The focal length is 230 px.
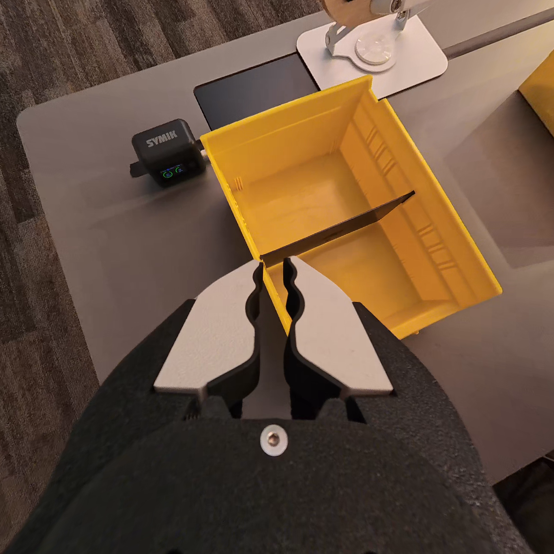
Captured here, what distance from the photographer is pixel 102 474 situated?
4.4 centimetres

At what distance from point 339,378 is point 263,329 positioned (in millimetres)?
258

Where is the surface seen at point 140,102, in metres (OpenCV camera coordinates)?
(-0.218, -0.279, 0.372)

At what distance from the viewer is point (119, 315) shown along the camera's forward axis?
315mm

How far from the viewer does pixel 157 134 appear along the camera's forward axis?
29.5 cm

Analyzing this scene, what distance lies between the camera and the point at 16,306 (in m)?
1.023

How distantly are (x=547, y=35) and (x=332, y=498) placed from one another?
765 millimetres

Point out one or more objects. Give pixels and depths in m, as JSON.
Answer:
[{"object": "yellow bin", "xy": [374, 192], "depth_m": 0.329}, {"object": "lit display", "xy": [173, 171], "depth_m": 0.322}, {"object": "black divider", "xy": [338, 228], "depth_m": 0.279}, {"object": "grey tabletop", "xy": [125, 254], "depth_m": 0.330}]

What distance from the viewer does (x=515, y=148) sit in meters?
0.375

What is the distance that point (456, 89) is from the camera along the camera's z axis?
0.392m

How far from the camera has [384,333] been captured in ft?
0.265

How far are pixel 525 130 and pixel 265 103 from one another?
42.8 centimetres

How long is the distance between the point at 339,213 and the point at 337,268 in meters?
0.083

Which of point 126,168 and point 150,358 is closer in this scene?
point 150,358

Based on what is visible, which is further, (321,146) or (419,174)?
(321,146)

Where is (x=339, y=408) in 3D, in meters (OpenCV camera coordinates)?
(0.016, 0.033, 0.058)

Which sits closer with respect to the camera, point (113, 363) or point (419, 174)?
point (419, 174)

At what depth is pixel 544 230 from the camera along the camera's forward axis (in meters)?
0.352
